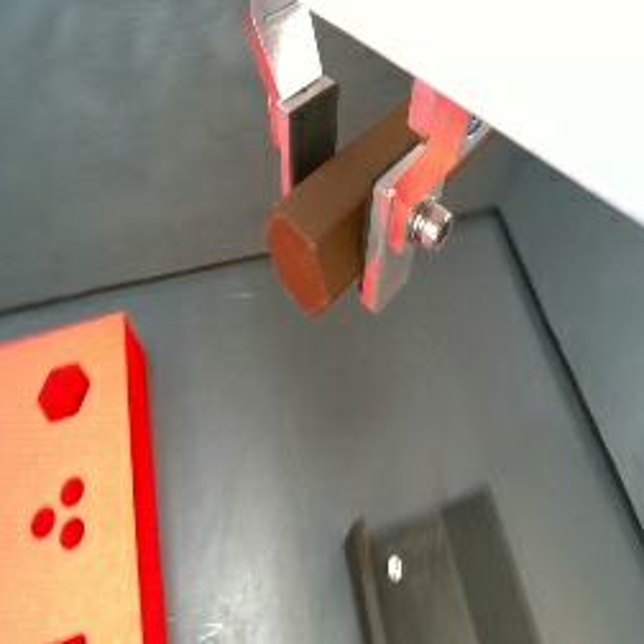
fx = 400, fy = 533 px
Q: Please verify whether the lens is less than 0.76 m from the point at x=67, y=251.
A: yes
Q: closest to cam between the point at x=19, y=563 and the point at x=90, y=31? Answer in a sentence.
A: Between the point at x=19, y=563 and the point at x=90, y=31, the one that comes first in depth is the point at x=19, y=563.
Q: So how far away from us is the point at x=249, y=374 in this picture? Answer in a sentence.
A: The photo places the point at x=249, y=374 at a depth of 0.348 m.
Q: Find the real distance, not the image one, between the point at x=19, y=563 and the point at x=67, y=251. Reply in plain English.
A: Straight-line distance, the point at x=19, y=563 to the point at x=67, y=251: 0.200 m.
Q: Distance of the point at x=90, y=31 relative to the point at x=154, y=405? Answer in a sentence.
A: The Euclidean distance from the point at x=154, y=405 to the point at x=90, y=31 measures 0.233 m.
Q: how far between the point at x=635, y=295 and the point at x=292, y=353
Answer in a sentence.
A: The 3D distance between the point at x=635, y=295 and the point at x=292, y=353 comes to 0.289 m.
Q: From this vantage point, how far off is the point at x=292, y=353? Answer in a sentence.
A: Relative to the camera, the point at x=292, y=353 sits at a depth of 0.357 m.
